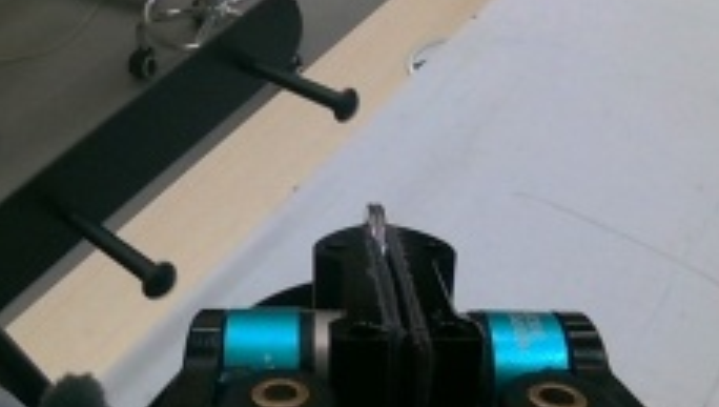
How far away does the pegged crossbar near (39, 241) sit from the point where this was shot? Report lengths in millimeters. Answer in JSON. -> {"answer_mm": 163}
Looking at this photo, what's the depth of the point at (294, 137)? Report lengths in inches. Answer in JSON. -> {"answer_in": 18.2}
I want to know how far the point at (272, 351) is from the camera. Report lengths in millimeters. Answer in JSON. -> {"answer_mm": 85}
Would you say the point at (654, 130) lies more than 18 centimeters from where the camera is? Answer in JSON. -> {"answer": true}
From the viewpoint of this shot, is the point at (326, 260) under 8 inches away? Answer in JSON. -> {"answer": true}
